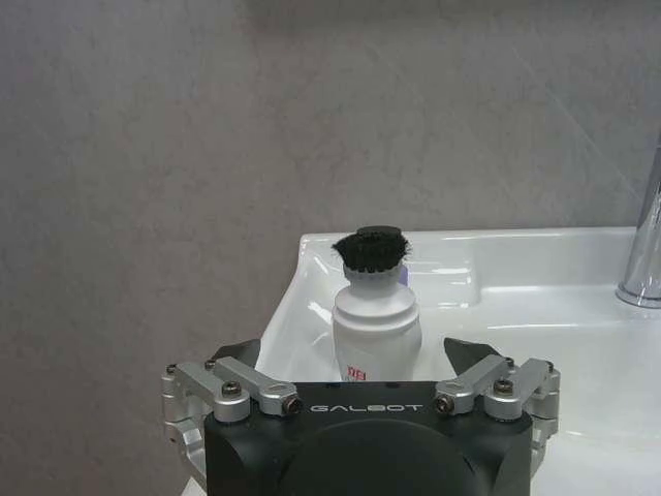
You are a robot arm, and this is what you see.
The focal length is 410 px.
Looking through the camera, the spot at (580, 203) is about 19.6 in away.
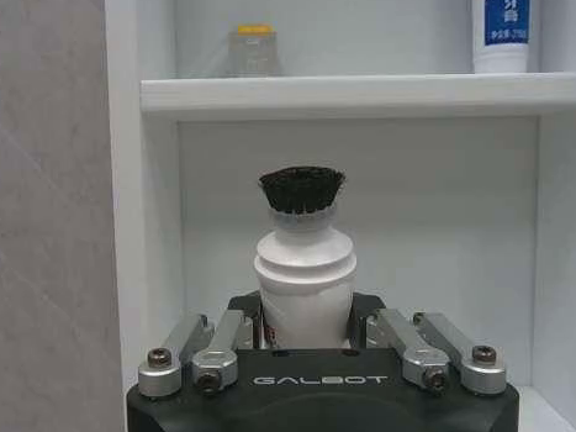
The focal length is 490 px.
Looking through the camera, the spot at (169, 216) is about 12.9 in away.
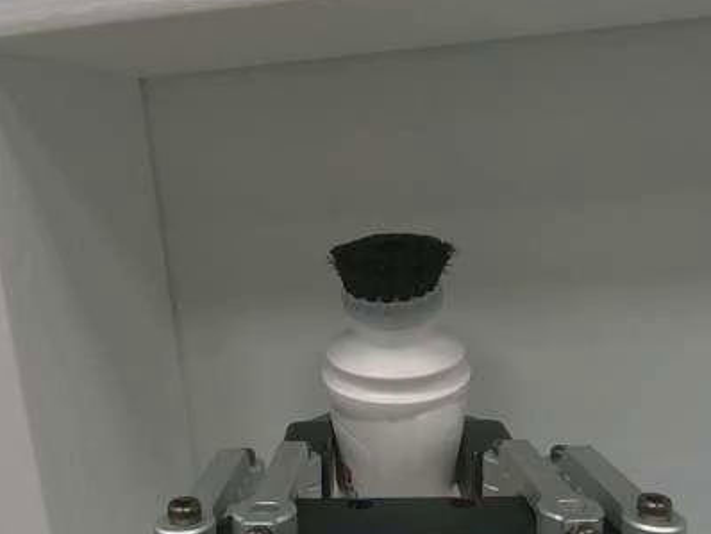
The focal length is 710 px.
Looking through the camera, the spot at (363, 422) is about 7.5 in away.
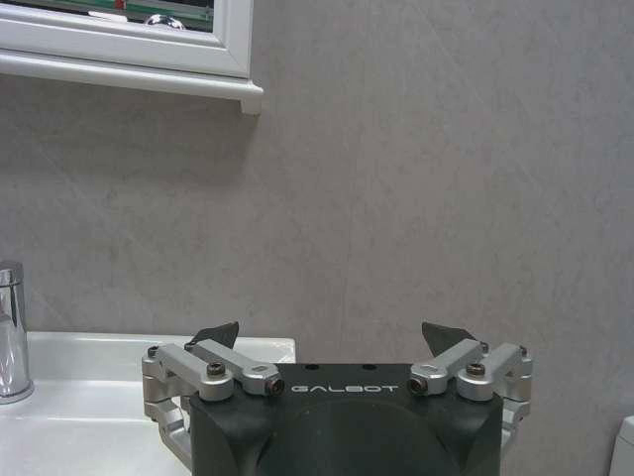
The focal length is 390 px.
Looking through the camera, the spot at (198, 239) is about 24.3 in away.
